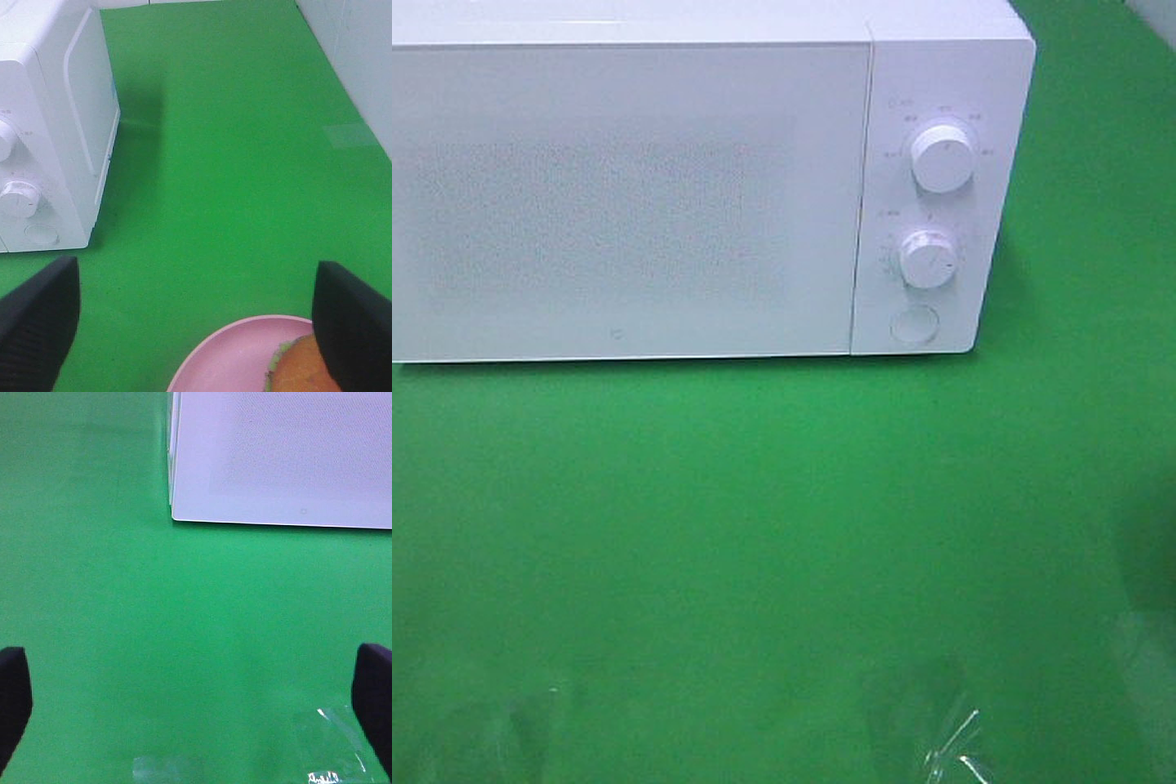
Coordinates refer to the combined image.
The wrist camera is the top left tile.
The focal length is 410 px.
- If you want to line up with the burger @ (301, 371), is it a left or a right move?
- From what I can see, right.
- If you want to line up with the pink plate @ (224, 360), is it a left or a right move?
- From what I can see, right.
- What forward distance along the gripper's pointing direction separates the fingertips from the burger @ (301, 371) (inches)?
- The burger @ (301, 371) is 4.6 inches ahead.
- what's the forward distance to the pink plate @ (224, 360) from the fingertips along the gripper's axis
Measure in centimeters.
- Approx. 18.9 centimeters.
